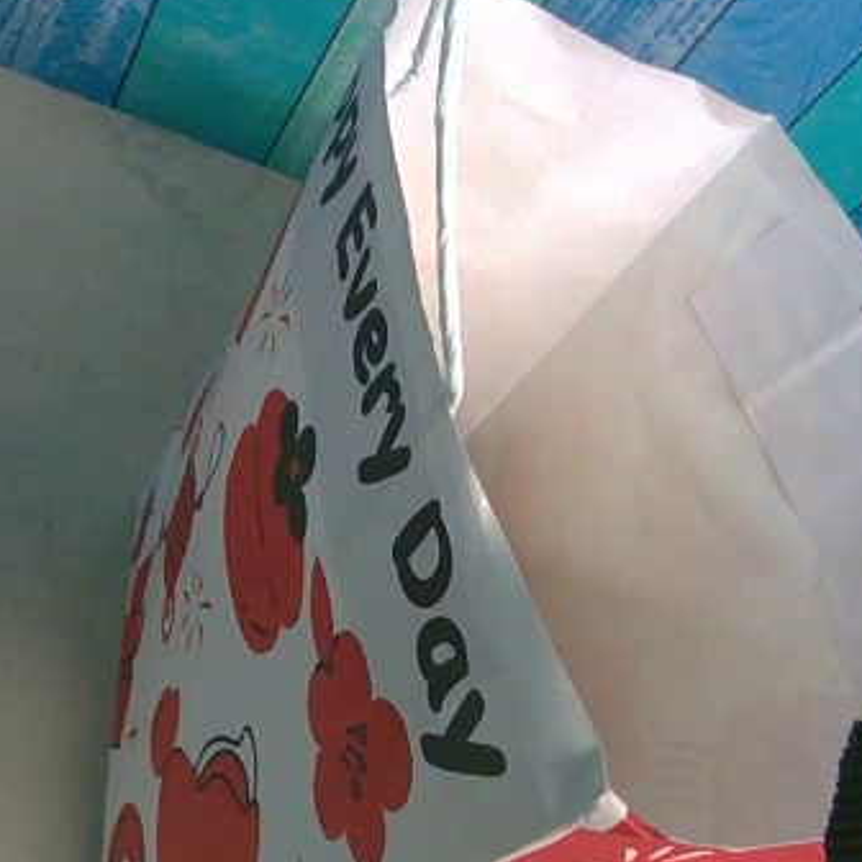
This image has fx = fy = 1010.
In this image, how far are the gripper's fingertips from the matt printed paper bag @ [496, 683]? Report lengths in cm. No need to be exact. 5 centimeters
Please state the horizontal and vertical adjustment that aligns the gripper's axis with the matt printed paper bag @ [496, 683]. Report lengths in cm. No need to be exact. 2 centimeters right and 2 centimeters down
